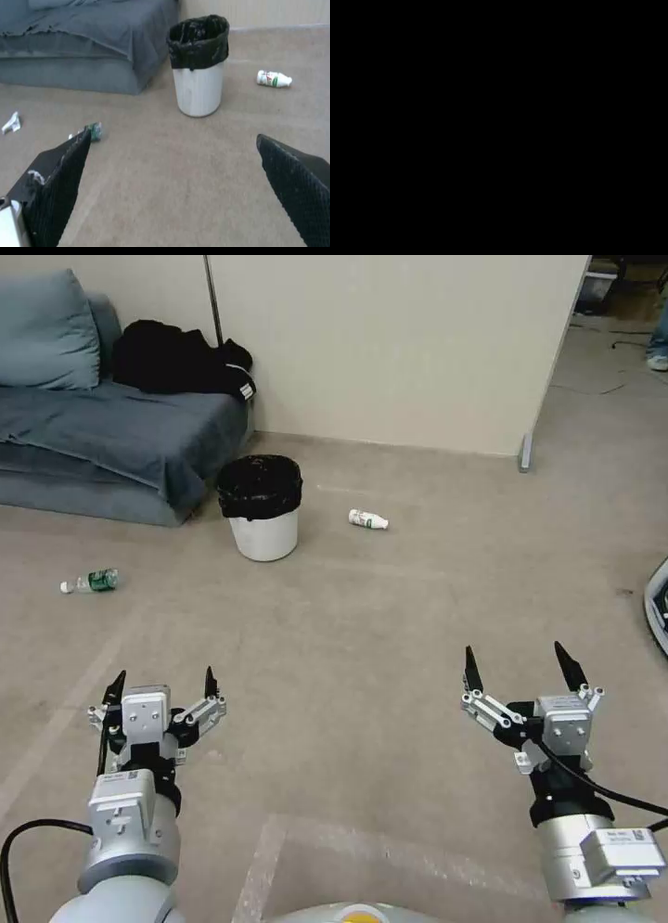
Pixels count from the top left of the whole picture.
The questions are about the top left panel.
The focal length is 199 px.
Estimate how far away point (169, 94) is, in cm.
104.1
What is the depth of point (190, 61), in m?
0.737
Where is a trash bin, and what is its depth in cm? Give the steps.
Position in the image: (198, 67)
Edge pixels: (172, 71), (223, 62)
Span in pixels = sqrt((223 - 172)**2 + (71 - 62)**2) = 52 px
Physical span ~ 19.7 cm
Depth = focal length * physical span / span in pixels = 199 * 19.7 / 52 = 75.4 cm
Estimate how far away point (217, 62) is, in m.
0.751
